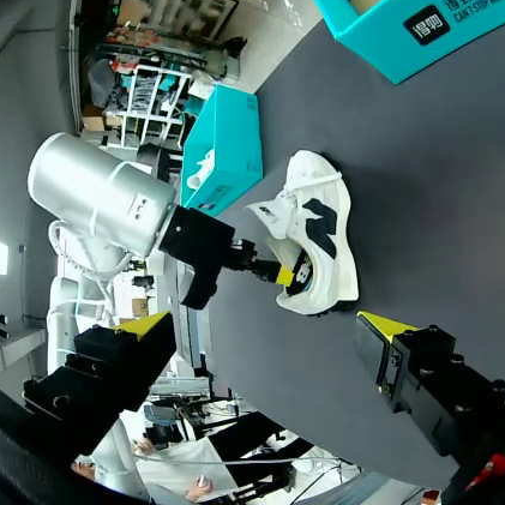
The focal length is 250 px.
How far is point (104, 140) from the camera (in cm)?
430.4
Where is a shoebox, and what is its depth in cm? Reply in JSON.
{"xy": [227, 127], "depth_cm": 63.5}
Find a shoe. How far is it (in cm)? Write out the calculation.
Pixel: (307, 217)
Edge pixels: (268, 244), (347, 221)
Size in pixels = sqrt((347 - 268)^2 + (244 - 221)^2) = 82 px
Physical size: about 13.2 cm
Distance = focal length * physical size / size in pixels = 250 * 13.2 / 82 = 40.2 cm
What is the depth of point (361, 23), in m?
0.215
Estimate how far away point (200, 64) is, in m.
2.784
